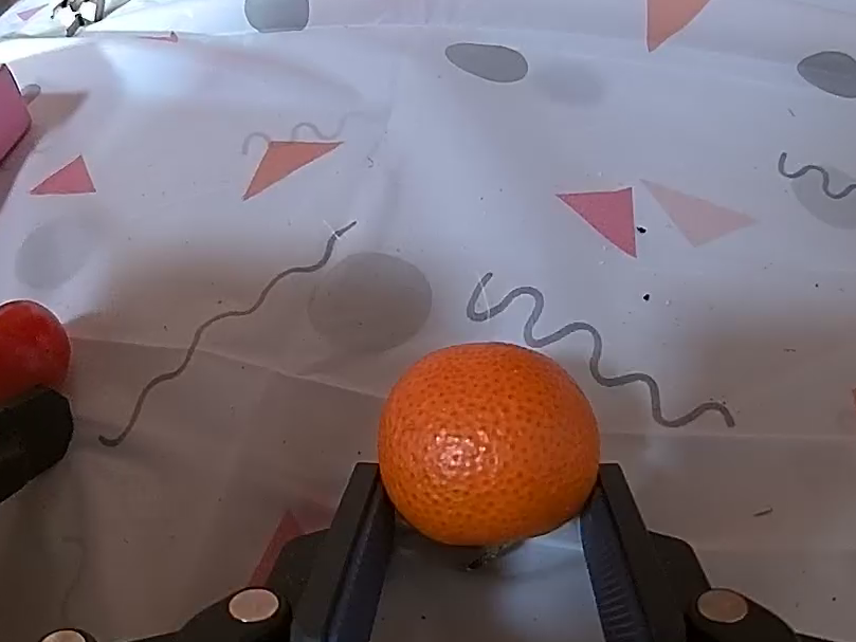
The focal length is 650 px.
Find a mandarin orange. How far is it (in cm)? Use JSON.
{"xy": [490, 437], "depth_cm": 10.0}
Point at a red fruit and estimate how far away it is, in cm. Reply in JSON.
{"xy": [20, 346], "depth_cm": 12.8}
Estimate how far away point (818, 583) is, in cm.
10.8
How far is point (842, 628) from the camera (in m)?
0.101
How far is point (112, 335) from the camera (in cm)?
15.1
